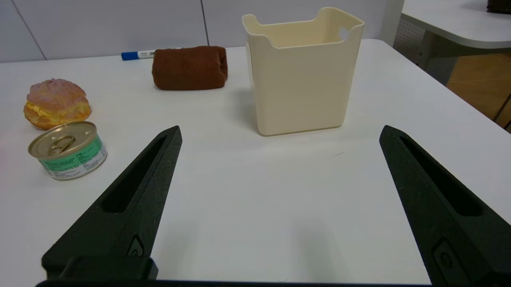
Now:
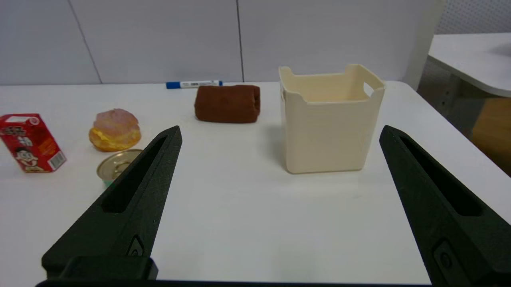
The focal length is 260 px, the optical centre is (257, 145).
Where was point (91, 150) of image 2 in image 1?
[29, 130]
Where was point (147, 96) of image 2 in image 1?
[99, 69]
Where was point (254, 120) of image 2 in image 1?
[222, 85]
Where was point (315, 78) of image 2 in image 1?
[285, 26]
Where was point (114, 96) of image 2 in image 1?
[60, 72]
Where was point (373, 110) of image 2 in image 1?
[351, 53]
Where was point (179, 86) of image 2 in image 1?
[136, 56]
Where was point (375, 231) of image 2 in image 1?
[361, 188]
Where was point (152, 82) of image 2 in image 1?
[105, 54]
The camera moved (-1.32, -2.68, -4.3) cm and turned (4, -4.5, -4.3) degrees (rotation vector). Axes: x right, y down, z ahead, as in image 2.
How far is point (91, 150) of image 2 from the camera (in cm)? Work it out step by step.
In image 1: (29, 130)
Lens distortion: small
Without the rotation = (29, 130) rotated by (-4, 4.5, 4.3) degrees = (65, 133)
Shift in x = 65 - 91 = -26 px
Pixels from centre = 65 - 257 = -192 px
Depth = (focal length * move right - pixels from centre * move ahead) / shift = (260 * (-1.32) - (-192) * (-4.3)) / (-26) = (-343.2 - 825.6) / (-26) = -1168.8 / (-26) = 45.0 cm
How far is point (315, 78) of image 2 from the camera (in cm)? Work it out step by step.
In image 1: (285, 26)
Lens distortion: small
Without the rotation = (285, 26) rotated by (-4, 4.5, 4.3) degrees = (313, 49)
Shift in y = 49 - 78 = -29 px
Pixels from centre = 49 - 145 = -96 px
Depth = (focal length * move down - pixels from centre * move ahead) / shift = (260 * (-2.68) - (-96) * (-4.3)) / (-29) = (-696.8 - 412.8) / (-29) = -1109.6 / (-29) = 38.3 cm
